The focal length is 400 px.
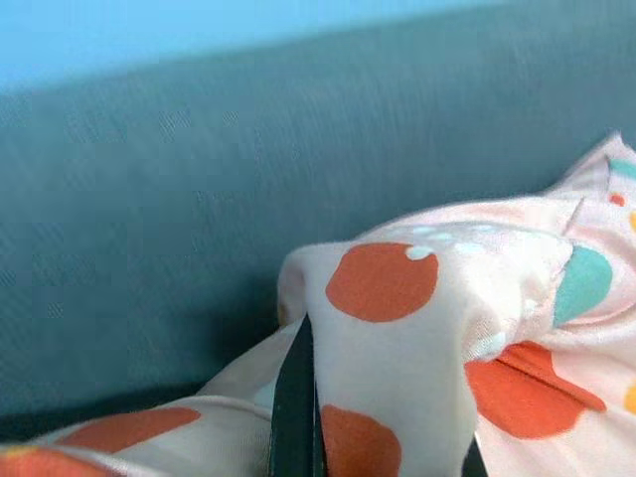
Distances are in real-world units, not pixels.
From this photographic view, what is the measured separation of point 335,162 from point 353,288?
0.141m

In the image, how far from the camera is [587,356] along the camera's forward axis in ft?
0.399

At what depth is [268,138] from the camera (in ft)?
0.641

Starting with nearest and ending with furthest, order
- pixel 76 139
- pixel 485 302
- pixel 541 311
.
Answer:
1. pixel 485 302
2. pixel 541 311
3. pixel 76 139

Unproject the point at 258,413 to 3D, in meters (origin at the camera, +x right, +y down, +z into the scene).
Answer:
(-0.013, 0.041, 0.091)

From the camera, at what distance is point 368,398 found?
0.063 m

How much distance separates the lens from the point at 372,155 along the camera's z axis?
215 millimetres

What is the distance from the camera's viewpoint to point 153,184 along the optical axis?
181 mm

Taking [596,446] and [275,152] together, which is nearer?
[596,446]

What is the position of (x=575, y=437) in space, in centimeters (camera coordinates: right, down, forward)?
(7.4, 5.8, 11.5)

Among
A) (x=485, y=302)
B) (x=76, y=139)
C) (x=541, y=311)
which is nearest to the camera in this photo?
(x=485, y=302)

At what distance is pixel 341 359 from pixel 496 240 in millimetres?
50

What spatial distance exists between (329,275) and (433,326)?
0.90 inches

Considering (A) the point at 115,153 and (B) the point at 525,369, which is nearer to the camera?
(B) the point at 525,369

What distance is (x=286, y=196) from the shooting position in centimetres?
20.5

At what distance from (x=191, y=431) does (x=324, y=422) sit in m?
0.036

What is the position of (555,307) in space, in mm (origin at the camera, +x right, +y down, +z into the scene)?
(68, 21, 115)

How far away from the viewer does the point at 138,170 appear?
0.177m

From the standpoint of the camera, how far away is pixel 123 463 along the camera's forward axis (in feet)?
0.244

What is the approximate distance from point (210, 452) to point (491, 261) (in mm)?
70

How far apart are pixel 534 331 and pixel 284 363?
0.083 metres

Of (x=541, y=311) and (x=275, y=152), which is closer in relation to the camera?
(x=541, y=311)

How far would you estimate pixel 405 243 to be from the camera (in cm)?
8.3
